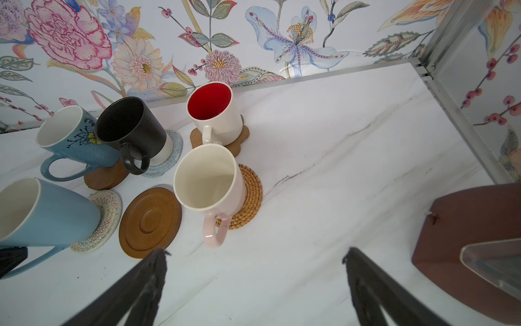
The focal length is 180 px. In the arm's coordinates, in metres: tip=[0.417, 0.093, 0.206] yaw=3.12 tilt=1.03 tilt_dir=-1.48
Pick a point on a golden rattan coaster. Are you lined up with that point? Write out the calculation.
Golden rattan coaster: pixel (248, 211)
Spot straight below the gripper: (278, 271)
Gap right in the picture ~ -0.043 m
Gap up in the picture ~ 0.078 m
Picture right, in the arm's axes = (cos(yaw), sin(yaw)) = (cos(3.12), sin(3.12)) = (-1.000, 0.022)
Picture up, in the arm's axes = (-sin(yaw), cos(yaw)) = (-0.022, -1.000)
Move = gap right * picture right + gap up * picture up = -0.043 * (-1.000, 0.022) + 0.078 * (-0.022, -1.000) = (0.041, -0.079) m
Target = tip + move = (0.417, 0.093) + (0.041, -0.079) = (0.458, 0.014) m
Distance to move = sqrt(0.041**2 + (-0.079)**2) = 0.089 m
Lined up (within 0.02 m)? 0.089 >= 0.02, so no
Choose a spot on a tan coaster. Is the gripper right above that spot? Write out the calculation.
Tan coaster: pixel (234, 144)
Spot straight below the gripper: (278, 271)
Gap right in the picture ~ -0.074 m
Gap up in the picture ~ 0.200 m
Picture right, in the arm's axes = (cos(yaw), sin(yaw)) = (cos(3.12), sin(3.12)) = (-1.000, 0.022)
Picture up, in the arm's axes = (-sin(yaw), cos(yaw)) = (-0.022, -1.000)
Move = gap right * picture right + gap up * picture up = -0.074 * (-1.000, 0.022) + 0.200 * (-0.022, -1.000) = (0.070, -0.202) m
Target = tip + move = (0.417, 0.093) + (0.070, -0.202) = (0.487, -0.109) m
Distance to move = sqrt(0.070**2 + (-0.202)**2) = 0.214 m
Lined up (within 0.02 m)? 0.214 >= 0.02, so no
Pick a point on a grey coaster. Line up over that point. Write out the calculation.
Grey coaster: pixel (158, 170)
Spot straight below the gripper: (278, 271)
Gap right in the picture ~ -0.229 m
Gap up in the picture ~ 0.160 m
Picture right, in the arm's axes = (cos(yaw), sin(yaw)) = (cos(3.12), sin(3.12)) = (-1.000, 0.022)
Picture up, in the arm's axes = (-sin(yaw), cos(yaw)) = (-0.022, -1.000)
Move = gap right * picture right + gap up * picture up = -0.229 * (-1.000, 0.022) + 0.160 * (-0.022, -1.000) = (0.225, -0.165) m
Target = tip + move = (0.417, 0.093) + (0.225, -0.165) = (0.642, -0.072) m
Distance to move = sqrt(0.225**2 + (-0.165)**2) = 0.279 m
Lined up to begin with (within 0.02 m)? 0.279 >= 0.02, so no
